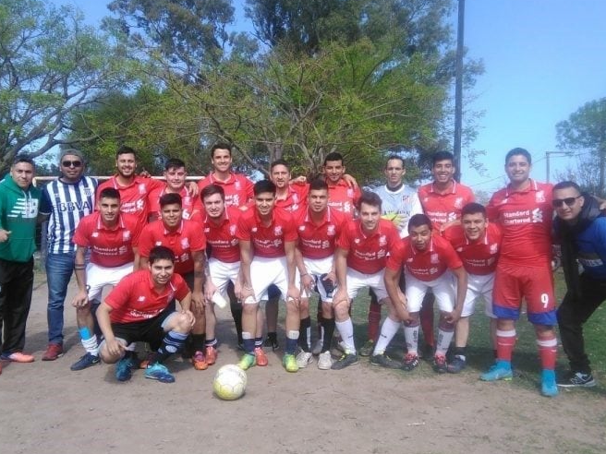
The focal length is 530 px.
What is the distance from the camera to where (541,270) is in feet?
15.6

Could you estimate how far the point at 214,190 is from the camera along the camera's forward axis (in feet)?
17.7

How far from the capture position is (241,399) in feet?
14.6

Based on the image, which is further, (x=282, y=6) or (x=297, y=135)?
(x=282, y=6)

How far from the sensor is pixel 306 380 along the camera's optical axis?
4.97 meters

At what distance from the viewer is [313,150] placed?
43.6 feet

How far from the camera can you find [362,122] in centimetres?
1366

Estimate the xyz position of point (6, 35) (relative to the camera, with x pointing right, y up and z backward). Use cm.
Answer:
(-1102, 714, -1954)

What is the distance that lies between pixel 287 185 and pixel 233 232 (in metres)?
0.86

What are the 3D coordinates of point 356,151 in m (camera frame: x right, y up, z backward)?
(1.47, 2.09, -14.69)

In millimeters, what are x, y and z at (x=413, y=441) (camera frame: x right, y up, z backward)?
(761, -1481, -3674)

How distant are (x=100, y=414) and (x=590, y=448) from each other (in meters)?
3.55

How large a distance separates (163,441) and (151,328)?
1672mm

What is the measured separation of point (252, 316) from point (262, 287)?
315 mm

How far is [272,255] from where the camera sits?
5.64 meters

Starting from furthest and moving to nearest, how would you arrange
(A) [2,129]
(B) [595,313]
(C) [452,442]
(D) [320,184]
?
(A) [2,129] > (B) [595,313] > (D) [320,184] > (C) [452,442]

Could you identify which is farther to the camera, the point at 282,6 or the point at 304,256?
the point at 282,6

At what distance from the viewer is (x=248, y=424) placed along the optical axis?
3.92 metres

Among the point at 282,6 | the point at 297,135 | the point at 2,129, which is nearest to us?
the point at 297,135

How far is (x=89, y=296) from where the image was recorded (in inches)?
214

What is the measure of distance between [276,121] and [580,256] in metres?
10.3

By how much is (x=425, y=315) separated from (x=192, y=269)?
8.54 feet

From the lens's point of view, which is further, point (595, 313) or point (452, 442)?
point (595, 313)
